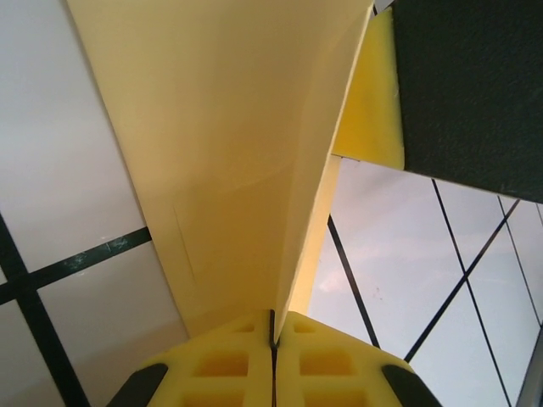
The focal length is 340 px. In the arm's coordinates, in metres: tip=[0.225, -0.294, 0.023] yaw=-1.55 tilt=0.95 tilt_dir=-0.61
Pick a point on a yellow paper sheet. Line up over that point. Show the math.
Yellow paper sheet: pixel (223, 91)
Going straight down, the gripper lands at: (244, 323)
Error right in the picture ≈ -0.014 m
Error up in the picture ≈ 0.072 m
Picture right, in the arm's axes = (cos(yaw), sin(yaw)) = (cos(-1.55), sin(-1.55)) = (0.021, -1.000)
Picture up, in the arm's axes = (-sin(yaw), cos(yaw)) = (1.000, 0.021)
Move = error right × picture right + error up × picture up = -0.014 × (0.021, -1.000) + 0.072 × (1.000, 0.021) = (0.072, 0.016) m
Target = tip + move = (0.225, -0.294) + (0.072, 0.016) = (0.297, -0.278) m
Distance to move = √(0.072² + 0.016²) = 0.074 m
Lined up before the move (within 0.02 m)? 0.074 ≥ 0.02, so no
